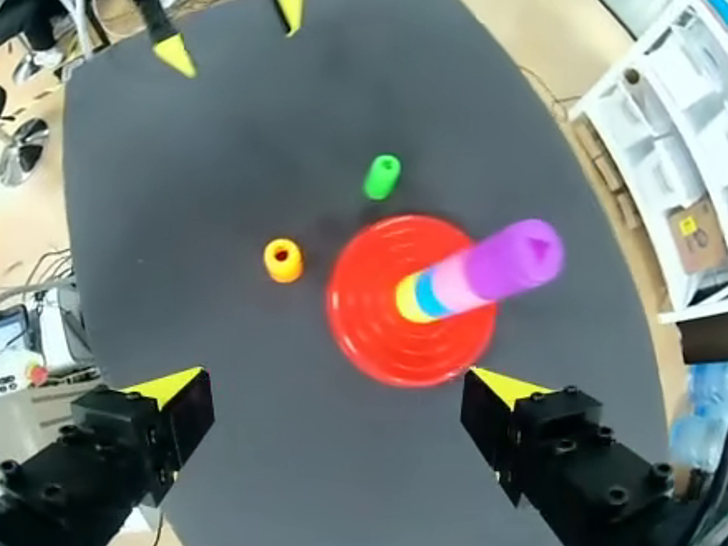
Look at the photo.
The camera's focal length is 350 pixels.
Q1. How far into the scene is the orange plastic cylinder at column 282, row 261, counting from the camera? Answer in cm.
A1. 30.8

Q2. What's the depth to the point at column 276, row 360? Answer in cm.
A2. 32.3

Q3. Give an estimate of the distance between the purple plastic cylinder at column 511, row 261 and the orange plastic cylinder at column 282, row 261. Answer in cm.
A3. 20.8

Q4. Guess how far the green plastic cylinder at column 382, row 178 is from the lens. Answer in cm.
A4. 33.0

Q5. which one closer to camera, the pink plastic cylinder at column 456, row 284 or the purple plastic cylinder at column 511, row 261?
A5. purple plastic cylinder

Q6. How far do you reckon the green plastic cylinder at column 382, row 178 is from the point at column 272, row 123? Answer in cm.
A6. 15.4

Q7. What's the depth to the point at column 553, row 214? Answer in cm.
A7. 40.1

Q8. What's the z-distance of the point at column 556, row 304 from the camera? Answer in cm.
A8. 37.7

